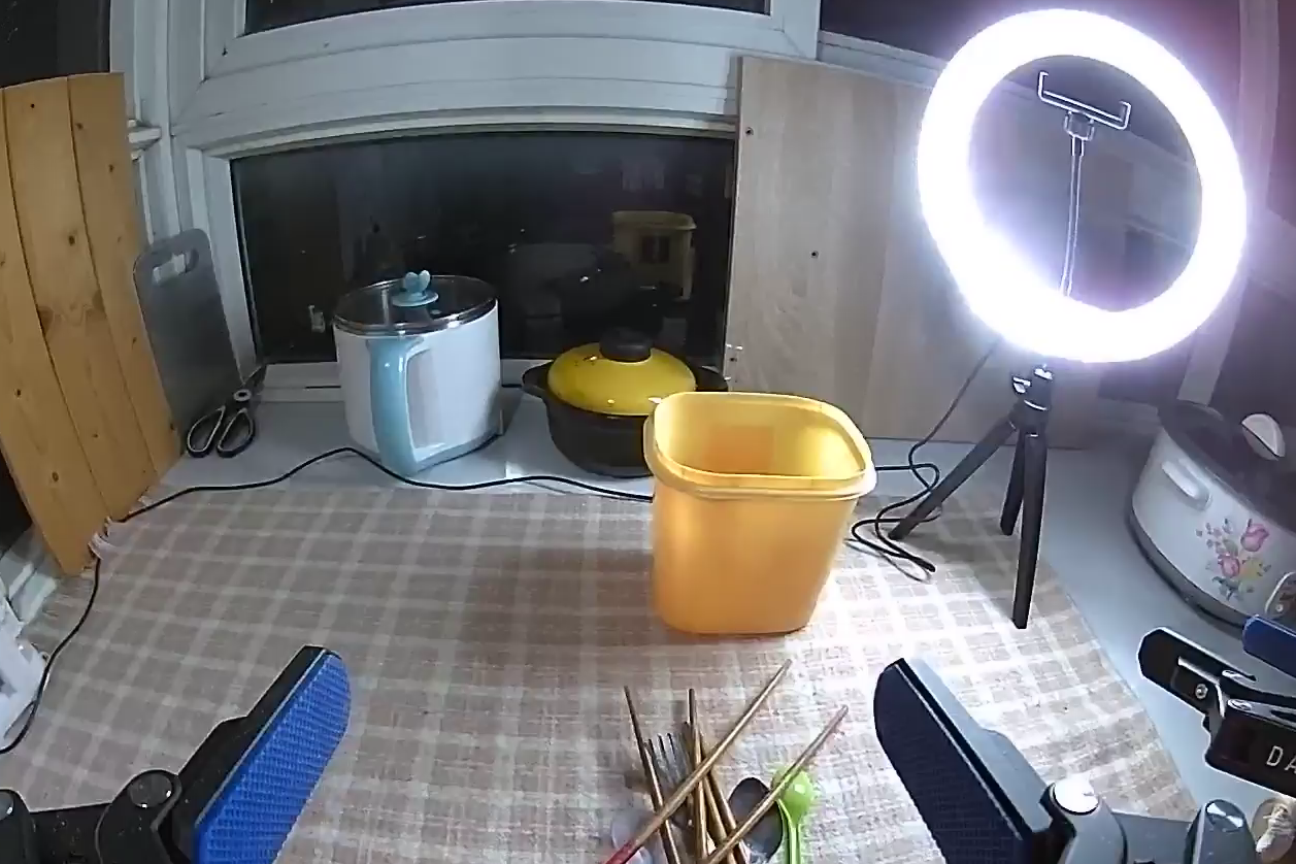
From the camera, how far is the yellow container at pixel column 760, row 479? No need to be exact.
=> approx. 351mm
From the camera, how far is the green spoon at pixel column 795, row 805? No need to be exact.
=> approx. 313mm
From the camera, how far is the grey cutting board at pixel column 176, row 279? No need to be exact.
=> approx. 576mm
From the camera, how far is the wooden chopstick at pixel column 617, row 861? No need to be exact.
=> approx. 283mm
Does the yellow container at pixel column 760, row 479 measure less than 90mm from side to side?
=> no
